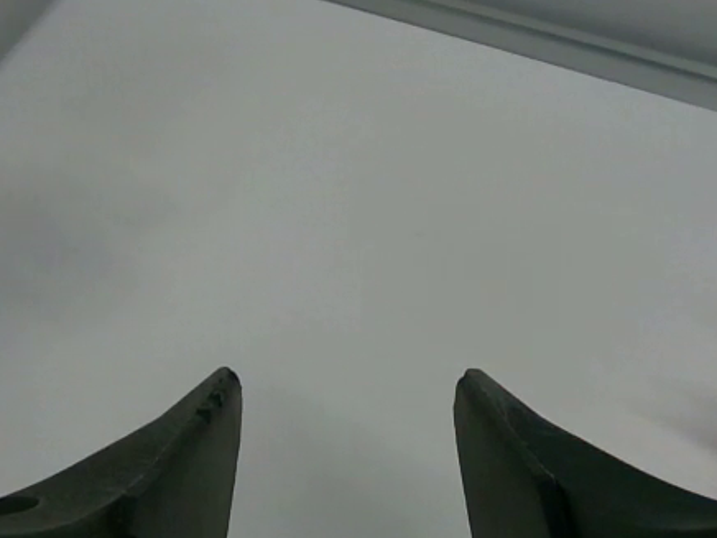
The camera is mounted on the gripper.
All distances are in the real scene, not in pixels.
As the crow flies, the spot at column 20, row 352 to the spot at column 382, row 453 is 12.6 inches.
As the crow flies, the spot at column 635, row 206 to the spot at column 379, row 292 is 7.6 inches.
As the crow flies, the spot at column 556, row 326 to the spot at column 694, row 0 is 10.7 inches.
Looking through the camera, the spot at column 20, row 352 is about 21.0 inches away.
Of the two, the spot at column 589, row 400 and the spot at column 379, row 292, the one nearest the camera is the spot at column 589, row 400.
